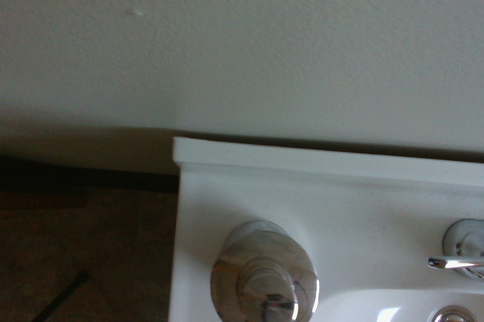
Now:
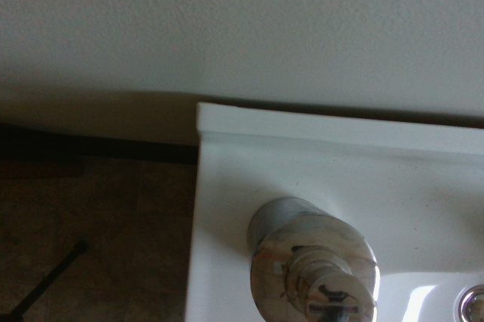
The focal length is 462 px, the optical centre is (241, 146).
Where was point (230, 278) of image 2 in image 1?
[207, 294]
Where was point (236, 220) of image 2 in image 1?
[212, 241]
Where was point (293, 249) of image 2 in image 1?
[244, 260]
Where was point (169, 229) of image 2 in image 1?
[168, 258]
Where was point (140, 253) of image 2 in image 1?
[140, 282]
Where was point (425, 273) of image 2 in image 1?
[384, 290]
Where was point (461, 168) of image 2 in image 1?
[412, 193]
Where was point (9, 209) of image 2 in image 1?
[15, 239]
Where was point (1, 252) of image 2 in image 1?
[6, 282]
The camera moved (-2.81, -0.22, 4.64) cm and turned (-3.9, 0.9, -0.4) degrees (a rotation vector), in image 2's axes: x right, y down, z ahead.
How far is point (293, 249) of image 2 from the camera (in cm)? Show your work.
In image 1: (244, 260)
Lens distortion: small
Without the rotation = (244, 260) rotated by (3.9, -0.9, 0.4) degrees = (236, 227)
Disparity in x = 236 − 293 = -57 px
Pixels from centre = 236 − 241 = -5 px
Depth = (focal length × move right − pixels from centre × move ahead) ÷ disparity = (462 × (-2.81) − (-5) × 4.64) ÷ (-57) = (-1298.22 − (-23.2)) ÷ (-57) = -1275.02 ÷ (-57) = 22.4 cm
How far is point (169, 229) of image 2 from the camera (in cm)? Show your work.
In image 1: (168, 258)
Lens distortion: small
Without the rotation = (168, 258) rotated by (3.9, -0.9, 0.4) degrees = (161, 225)
Disparity in x = 161 − 169 = -8 px, too small to triangulate
Estimated depth ≈ 116.4 cm
